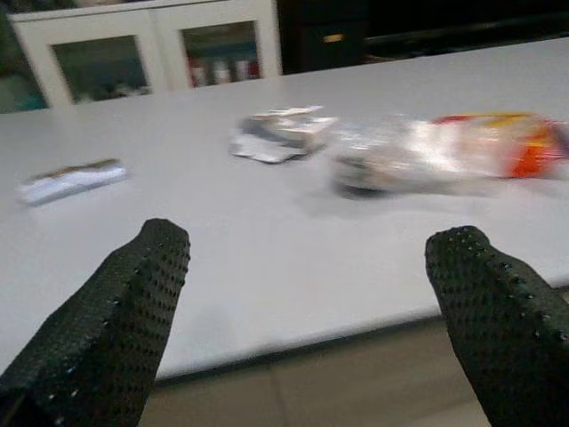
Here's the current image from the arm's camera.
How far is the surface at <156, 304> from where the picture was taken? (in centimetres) Its depth is about 7.7 centimetres.
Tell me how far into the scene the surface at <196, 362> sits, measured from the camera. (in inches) Roughly 7.4 inches from the viewpoint.
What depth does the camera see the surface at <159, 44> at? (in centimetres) 109.1 centimetres.
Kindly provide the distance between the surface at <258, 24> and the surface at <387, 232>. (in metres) Approximately 1.068 metres.
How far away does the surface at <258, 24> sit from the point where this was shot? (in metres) 1.130 metres from the camera.
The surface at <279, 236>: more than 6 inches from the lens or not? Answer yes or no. Yes
